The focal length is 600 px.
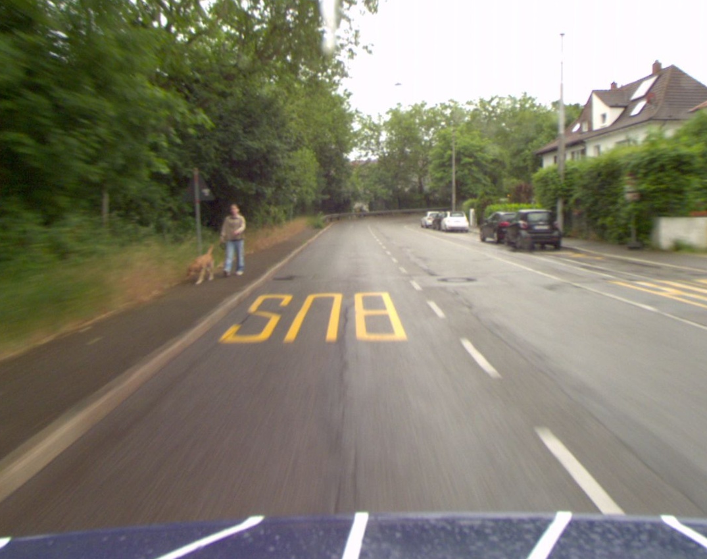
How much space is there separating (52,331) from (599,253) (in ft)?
58.3

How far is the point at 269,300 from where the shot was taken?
11447 millimetres

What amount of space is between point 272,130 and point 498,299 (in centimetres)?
1432

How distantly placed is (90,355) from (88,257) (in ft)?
12.4

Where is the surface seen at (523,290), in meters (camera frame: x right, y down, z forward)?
(3.39, 0.18, 11.95)

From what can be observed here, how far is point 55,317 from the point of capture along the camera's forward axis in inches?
293

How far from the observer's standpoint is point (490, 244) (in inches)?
1048

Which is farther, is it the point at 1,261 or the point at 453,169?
the point at 453,169

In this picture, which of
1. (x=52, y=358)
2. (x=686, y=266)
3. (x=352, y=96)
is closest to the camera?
(x=52, y=358)

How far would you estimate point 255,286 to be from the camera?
12.4 meters

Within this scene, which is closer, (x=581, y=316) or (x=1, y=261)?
(x=1, y=261)

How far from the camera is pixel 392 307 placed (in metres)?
10.4

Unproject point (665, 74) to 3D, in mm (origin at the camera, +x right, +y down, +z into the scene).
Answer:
(23185, -15228, 42684)

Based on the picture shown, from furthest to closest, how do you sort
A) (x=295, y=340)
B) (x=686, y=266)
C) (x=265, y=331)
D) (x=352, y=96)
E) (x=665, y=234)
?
(x=352, y=96)
(x=665, y=234)
(x=686, y=266)
(x=265, y=331)
(x=295, y=340)

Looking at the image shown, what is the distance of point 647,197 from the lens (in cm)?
2000

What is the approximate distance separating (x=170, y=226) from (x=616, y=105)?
129 ft

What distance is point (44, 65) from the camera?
9.37 meters

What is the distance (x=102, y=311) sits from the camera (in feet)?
28.0

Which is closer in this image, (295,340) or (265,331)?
(295,340)

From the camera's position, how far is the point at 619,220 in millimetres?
22257

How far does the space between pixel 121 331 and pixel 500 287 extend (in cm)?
769

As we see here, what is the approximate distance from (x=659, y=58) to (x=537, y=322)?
44.7 m

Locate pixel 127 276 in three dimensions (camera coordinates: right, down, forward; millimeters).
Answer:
(-3810, -100, 10224)
